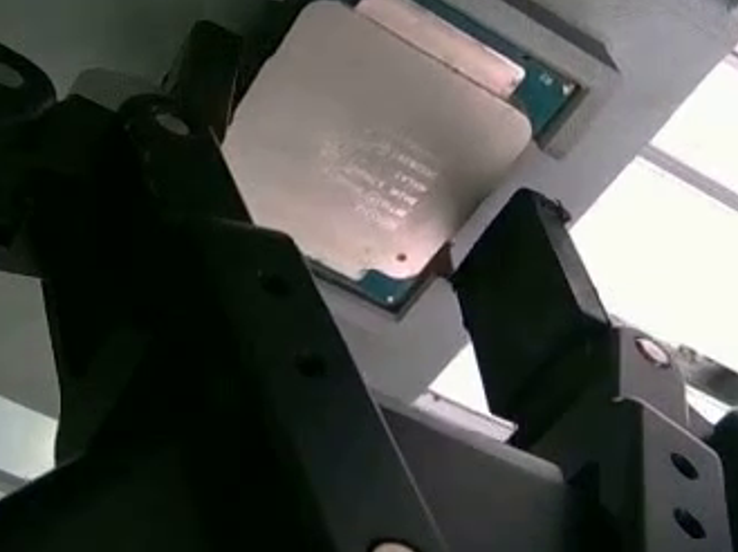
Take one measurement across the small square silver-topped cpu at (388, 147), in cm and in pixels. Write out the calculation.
True size ≈ 4.3 cm
Opposite edges: (268, 63), (475, 209)
Size in pixels = √((475 − 268)² + (209 − 63)²) = 253 px
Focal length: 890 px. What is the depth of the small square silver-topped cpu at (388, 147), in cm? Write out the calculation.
Depth = focal length × true size ÷ size in pixels = 890 × 4.3 ÷ 253 = 15.1 cm
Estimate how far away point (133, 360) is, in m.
0.09
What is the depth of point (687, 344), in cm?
19.1
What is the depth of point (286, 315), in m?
0.08
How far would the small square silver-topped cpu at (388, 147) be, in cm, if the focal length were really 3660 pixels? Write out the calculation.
Depth = focal length × true size ÷ size in pixels = 3660 × 4.3 ÷ 253 = 62.2 cm
